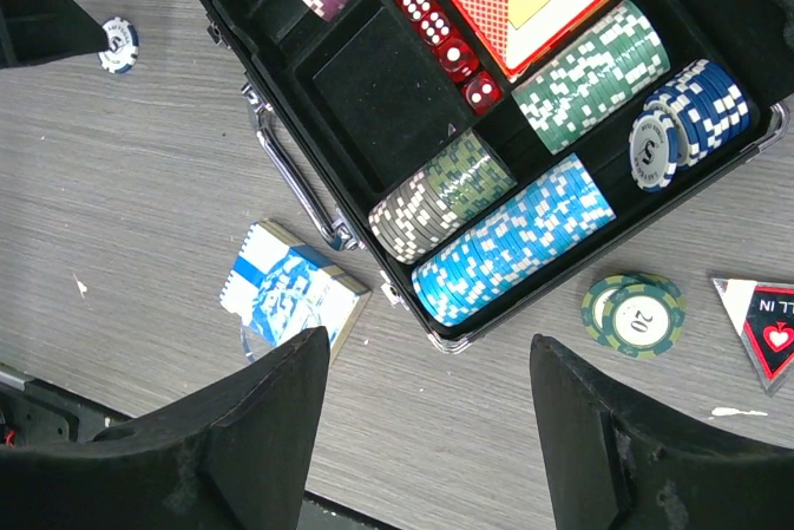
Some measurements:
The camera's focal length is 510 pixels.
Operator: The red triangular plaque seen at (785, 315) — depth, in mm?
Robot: 263
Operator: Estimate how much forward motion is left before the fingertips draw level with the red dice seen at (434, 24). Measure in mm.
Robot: 204
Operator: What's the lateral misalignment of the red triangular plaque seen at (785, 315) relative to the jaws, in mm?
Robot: right: 184
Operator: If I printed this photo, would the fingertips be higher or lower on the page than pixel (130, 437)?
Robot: higher
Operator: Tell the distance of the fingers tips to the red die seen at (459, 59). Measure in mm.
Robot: 188
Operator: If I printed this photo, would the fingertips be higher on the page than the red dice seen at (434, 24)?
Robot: no
